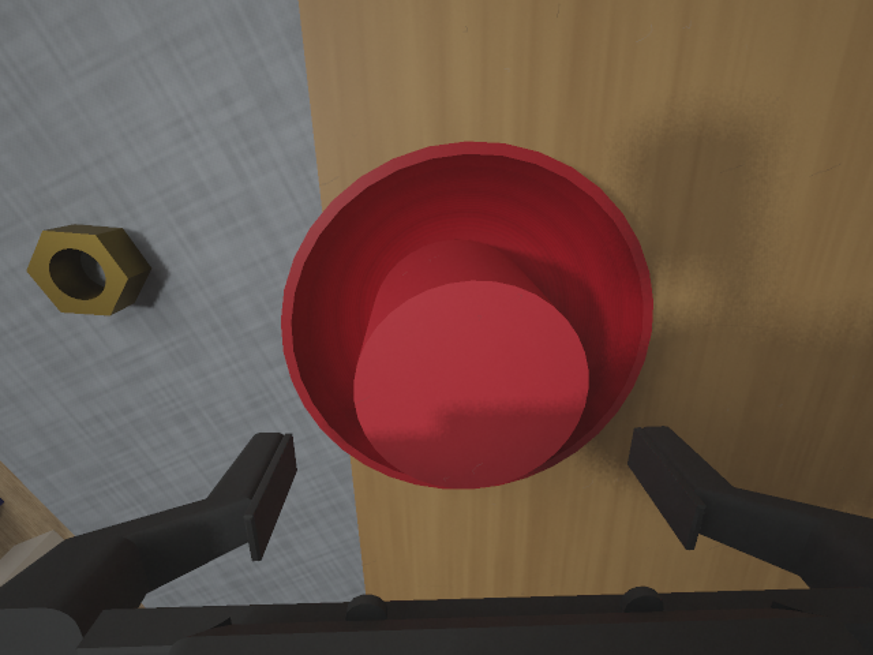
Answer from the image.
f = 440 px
Prompt: Vertically, in the gripper's view, how far is the cylinder from the jaws' center line?
Response: 0.7 inches up

Prompt: What's the remaining forward stroke to the nut?
Response: 2.2 inches

Prompt: Check whether the bowl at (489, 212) sits less than 2 inches away from the jaw tips. True or false?
Response: False

Prompt: how much left or right till im lined up with the nut
Response: 4.8 inches left

Prompt: Determine if the end effector, advanced 1 inch along its pointing direction, would still be short of the surface at (328, 234). True or false?
Response: True

